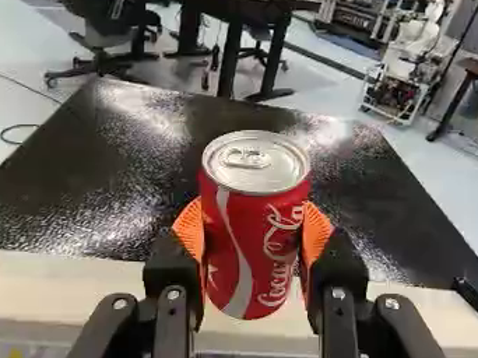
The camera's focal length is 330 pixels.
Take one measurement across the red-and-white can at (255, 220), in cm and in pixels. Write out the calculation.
Actual size ≈ 12.0 cm
Edges: (255, 130), (255, 318)
Size in the image = 318 - 130 = 188 px
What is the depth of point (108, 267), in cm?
25.0
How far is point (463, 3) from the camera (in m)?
2.80
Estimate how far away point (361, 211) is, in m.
0.36
